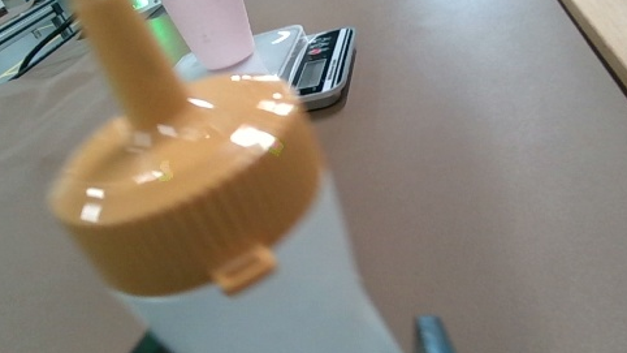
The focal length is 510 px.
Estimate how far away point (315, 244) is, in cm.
12.6
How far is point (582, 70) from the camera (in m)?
0.37
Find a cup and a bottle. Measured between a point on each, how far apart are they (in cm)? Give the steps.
Cup: at (208, 13), depth ≈ 44.9 cm
Bottle: at (254, 282), depth ≈ 11.6 cm
Offset in the image plane ≈ 18.0 cm
Depth offset = 44.9 - 11.6 = 33.3 cm
Straight-line distance = √(offset in the image plane² + depth offset²) = √(18.0² + 33.3²) = 37.9 cm
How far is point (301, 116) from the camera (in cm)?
12.2
